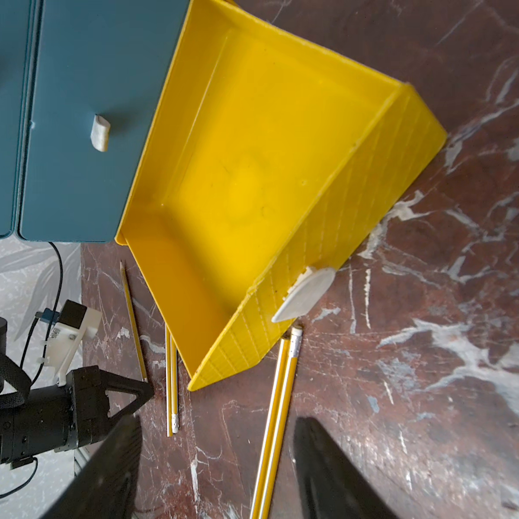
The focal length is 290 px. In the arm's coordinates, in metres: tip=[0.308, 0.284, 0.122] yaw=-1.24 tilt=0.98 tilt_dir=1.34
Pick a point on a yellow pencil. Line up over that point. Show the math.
Yellow pencil: pixel (285, 343)
Where the gripper would land: (376, 357)
Offset right in the image ≈ -0.059 m
Offset up in the image ≈ -0.004 m
Image right, in the arm's axes = (cos(yaw), sin(yaw)) = (cos(-1.24), sin(-1.24)) = (0.325, -0.946)
Image up, in the arm's axes = (-sin(yaw), cos(yaw)) = (0.946, 0.325)
Move = offset right × image right + offset up × image up = -0.059 × (0.325, -0.946) + (-0.004) × (0.946, 0.325) = (-0.023, 0.055) m
Goal = tip + move = (0.308, 0.284) + (-0.023, 0.055) = (0.285, 0.339) m
Distance to move = √((-0.023)² + 0.055²) = 0.060 m
Lined up to begin with (within 0.02 m)? 0.060 ≥ 0.02, so no
